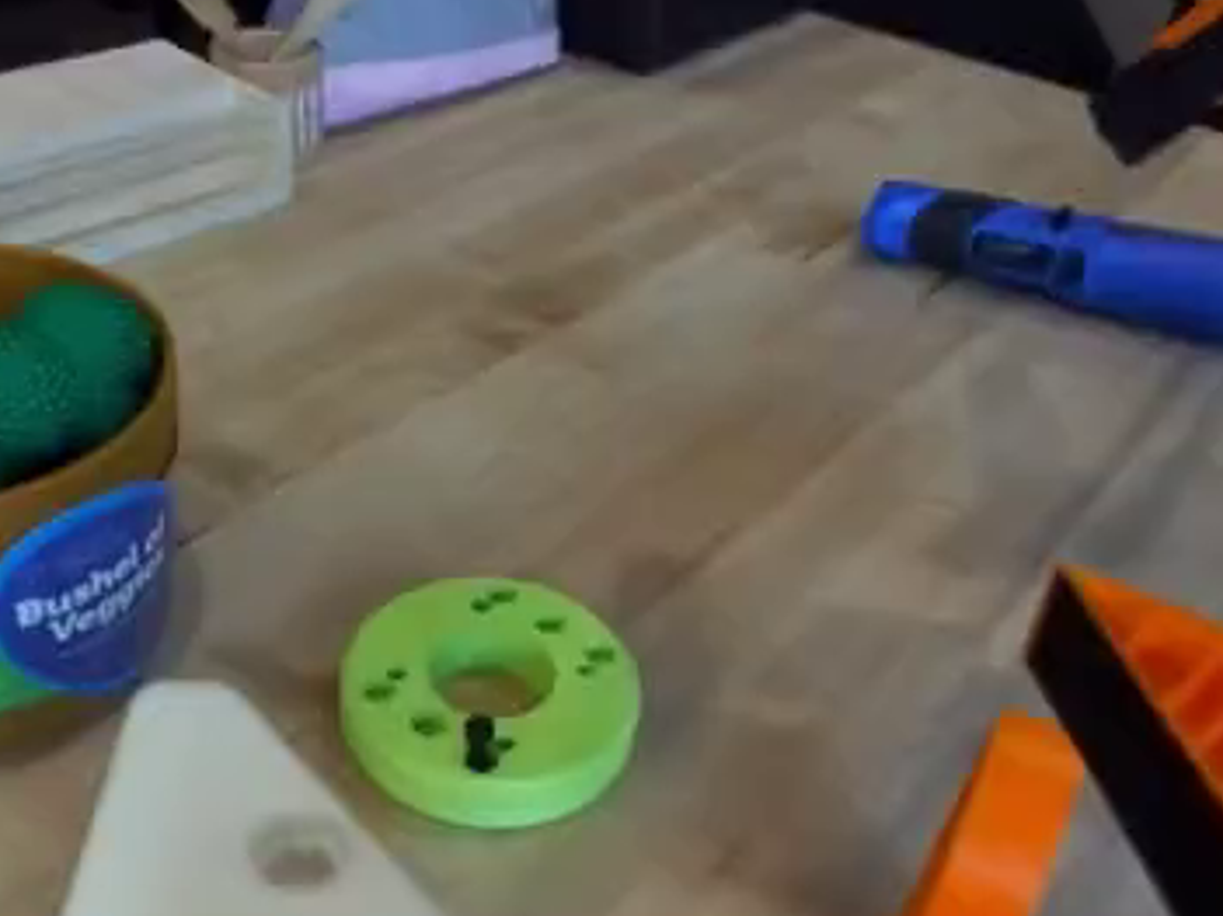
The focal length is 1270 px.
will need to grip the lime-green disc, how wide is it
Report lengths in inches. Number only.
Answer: 3.5
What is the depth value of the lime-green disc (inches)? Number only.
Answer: 16.0
